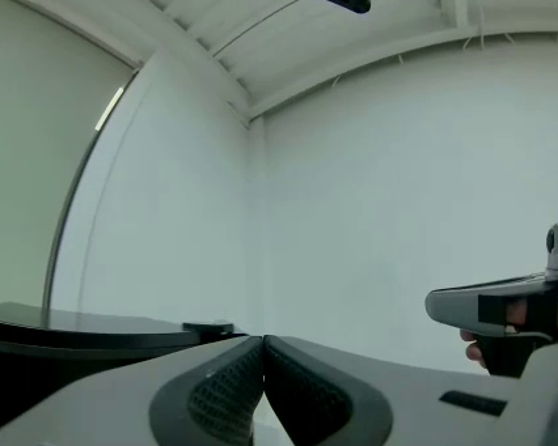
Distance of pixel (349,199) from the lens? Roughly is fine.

120 centimeters

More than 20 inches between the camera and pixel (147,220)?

Yes

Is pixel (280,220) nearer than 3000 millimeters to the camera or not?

Yes

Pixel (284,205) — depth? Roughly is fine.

143 centimeters

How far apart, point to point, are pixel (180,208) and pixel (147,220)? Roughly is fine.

21 centimeters

